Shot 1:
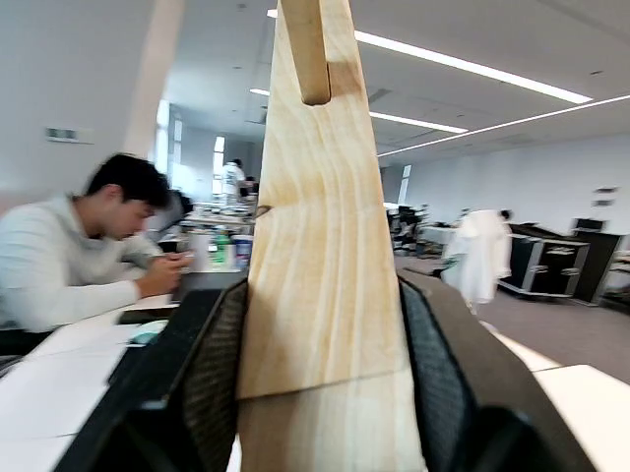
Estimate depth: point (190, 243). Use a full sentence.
From where the picture was taken, point (190, 243) is about 48.8 inches away.
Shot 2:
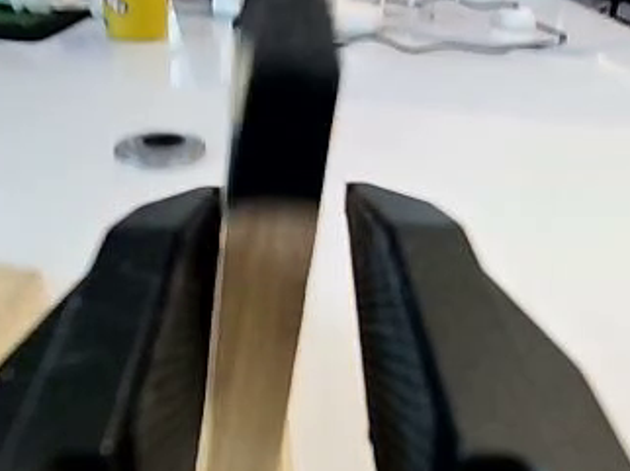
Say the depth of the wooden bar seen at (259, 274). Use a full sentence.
The range from the camera to the wooden bar seen at (259, 274) is 3.2 inches.
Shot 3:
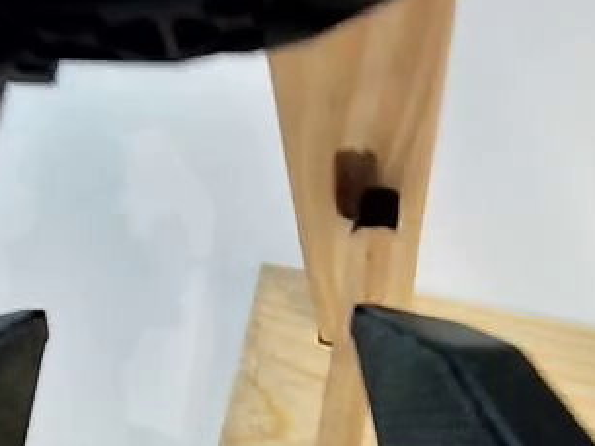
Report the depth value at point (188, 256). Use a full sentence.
Measured from the camera, point (188, 256) is 11.7 inches away.
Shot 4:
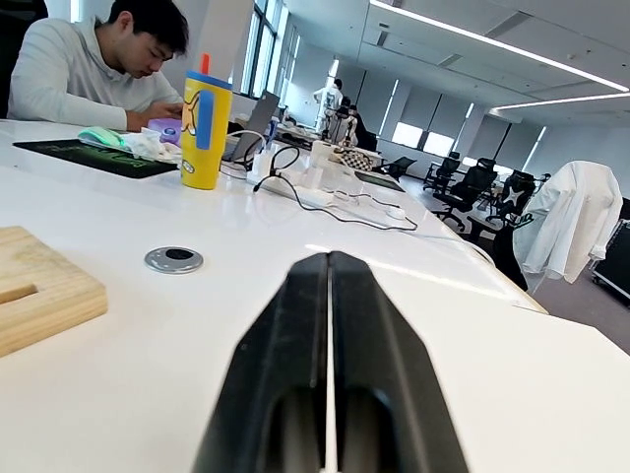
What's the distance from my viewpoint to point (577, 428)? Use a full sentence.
Point (577, 428) is at a depth of 10.5 inches.
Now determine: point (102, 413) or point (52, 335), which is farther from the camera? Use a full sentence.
Ranking point (102, 413) and point (52, 335) by depth, the farther comes out as point (52, 335).
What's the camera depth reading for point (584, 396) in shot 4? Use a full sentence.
The distance from the camera to point (584, 396) in shot 4 is 12.4 inches.
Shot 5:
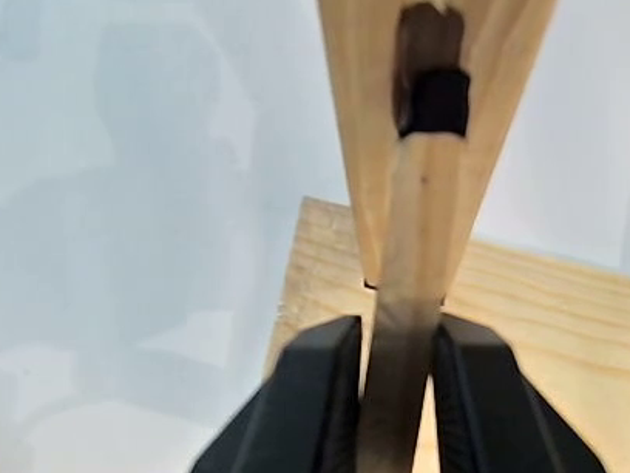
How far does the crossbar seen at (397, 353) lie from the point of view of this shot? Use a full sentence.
The crossbar seen at (397, 353) has a depth from the camera of 3.3 inches.
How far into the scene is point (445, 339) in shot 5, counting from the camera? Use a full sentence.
From the lens, point (445, 339) in shot 5 is about 3.1 inches away.
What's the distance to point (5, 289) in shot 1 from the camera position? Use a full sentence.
The distance from the camera to point (5, 289) in shot 1 comes out to 27.3 inches.
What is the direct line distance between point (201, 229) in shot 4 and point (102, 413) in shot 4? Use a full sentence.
A string stretched from point (201, 229) in shot 4 to point (102, 413) in shot 4 would measure 11.7 inches.
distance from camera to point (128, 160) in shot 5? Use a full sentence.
From the lens, point (128, 160) in shot 5 is about 8.7 inches away.
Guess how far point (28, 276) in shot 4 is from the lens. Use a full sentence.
Point (28, 276) in shot 4 has a depth from the camera of 8.5 inches.
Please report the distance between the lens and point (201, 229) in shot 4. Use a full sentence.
The camera is separated from point (201, 229) in shot 4 by 17.2 inches.
